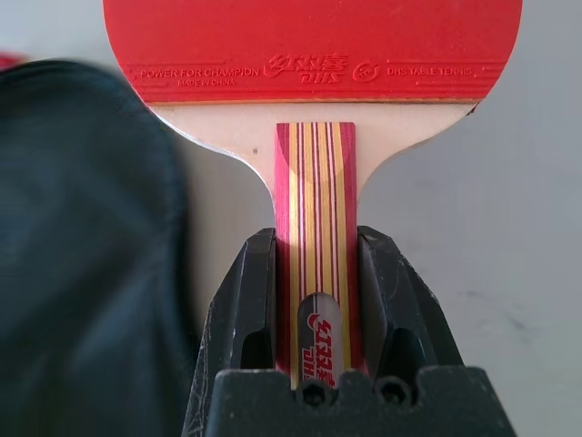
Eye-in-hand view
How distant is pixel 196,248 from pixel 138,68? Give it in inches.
about 4.1 in
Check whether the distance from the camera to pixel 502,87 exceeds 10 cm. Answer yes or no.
yes
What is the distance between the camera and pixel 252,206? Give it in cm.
about 19.9 cm
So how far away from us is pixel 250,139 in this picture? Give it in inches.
about 4.3 in
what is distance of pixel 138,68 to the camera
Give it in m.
about 0.111 m
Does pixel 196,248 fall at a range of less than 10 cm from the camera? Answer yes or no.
no
